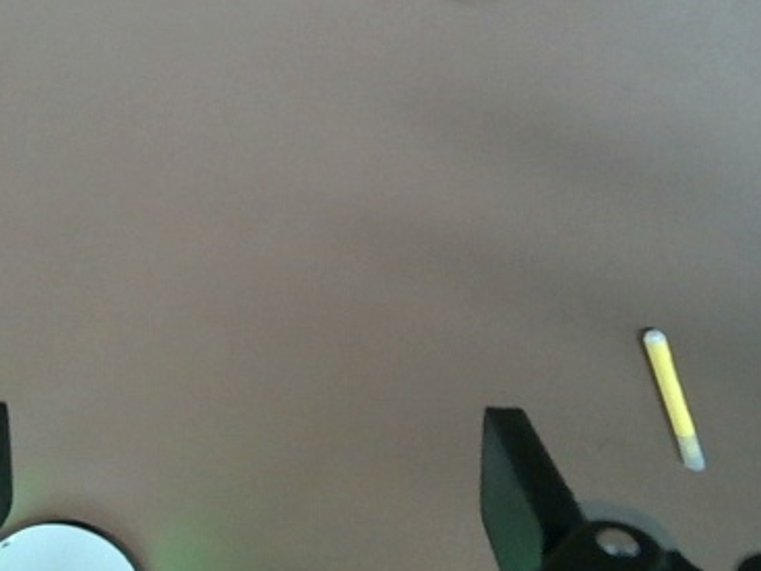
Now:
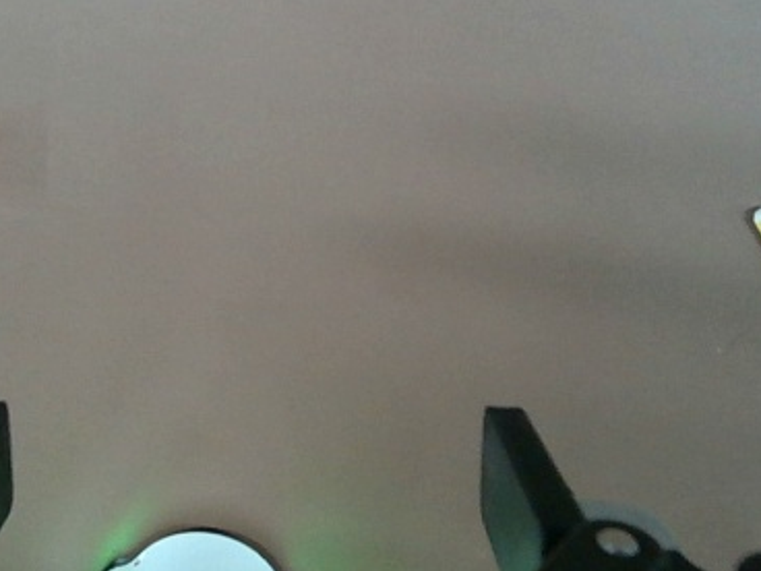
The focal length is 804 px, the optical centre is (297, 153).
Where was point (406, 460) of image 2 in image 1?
[280, 495]
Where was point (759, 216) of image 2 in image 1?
[650, 336]
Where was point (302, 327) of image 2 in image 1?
[206, 356]
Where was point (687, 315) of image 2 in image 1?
[566, 412]
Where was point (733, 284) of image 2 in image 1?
[613, 392]
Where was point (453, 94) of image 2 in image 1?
[391, 168]
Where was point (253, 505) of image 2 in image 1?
[127, 510]
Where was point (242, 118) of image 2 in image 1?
[186, 150]
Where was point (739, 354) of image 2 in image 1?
[605, 456]
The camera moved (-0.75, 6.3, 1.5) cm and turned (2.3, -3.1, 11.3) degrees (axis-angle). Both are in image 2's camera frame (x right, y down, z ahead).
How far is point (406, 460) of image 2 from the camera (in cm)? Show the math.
Match in image 1: (280, 495)
Lens distortion: small
Corrected for the turn = (280, 495) rotated by (-2.3, 3.1, -11.3) degrees = (395, 527)
Shift in y = 527 - 460 = 67 px
Pixels from centre = 527 - 153 = 374 px
Depth = (focal length * move down - pixels from centre * move ahead) / shift = (804 * 6.3 - 374 * 1.5) / 67 = (5065.2 - 561) / 67 = 4504.2 / 67 = 67.2 cm
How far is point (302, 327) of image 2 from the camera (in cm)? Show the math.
Match in image 1: (206, 356)
Lens distortion: small
Corrected for the turn = (206, 356) rotated by (-2.3, 3.1, -11.3) degrees = (294, 400)
Shift in y = 400 - 327 = 73 px
Pixels from centre = 400 - 153 = 247 px
Depth = (focal length * move down - pixels from centre * move ahead) / shift = (804 * 6.3 - 247 * 1.5) / 73 = (5065.2 - 370.5) / 73 = 4694.7 / 73 = 64.3 cm
